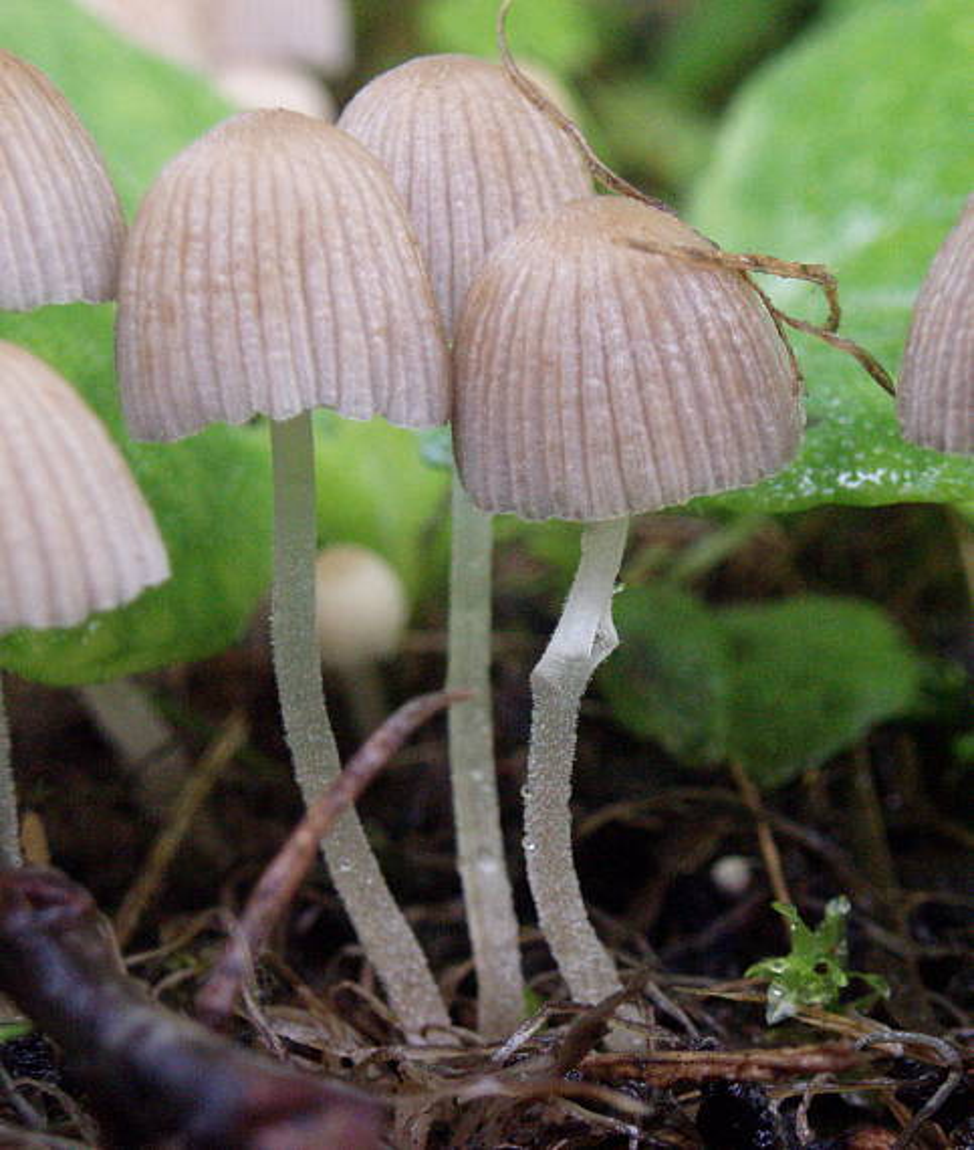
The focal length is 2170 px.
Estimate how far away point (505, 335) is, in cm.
7.6
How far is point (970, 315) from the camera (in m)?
0.07
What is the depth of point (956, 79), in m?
0.12
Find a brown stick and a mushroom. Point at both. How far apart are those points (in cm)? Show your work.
Brown stick: pixel (305, 852), depth ≈ 7.1 cm
Mushroom: pixel (460, 216), depth ≈ 8.2 cm
Difference in the image plane ≈ 2.3 cm
Depth difference = 8.2 − 7.1 = 1.1 cm
Distance = √(difference in the image plane² + depth difference²) = √(2.3² + 1.1²) = 2.5 cm
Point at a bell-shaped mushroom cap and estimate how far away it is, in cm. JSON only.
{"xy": [616, 370], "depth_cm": 7.5}
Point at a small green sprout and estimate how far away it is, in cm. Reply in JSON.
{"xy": [813, 965], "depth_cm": 8.8}
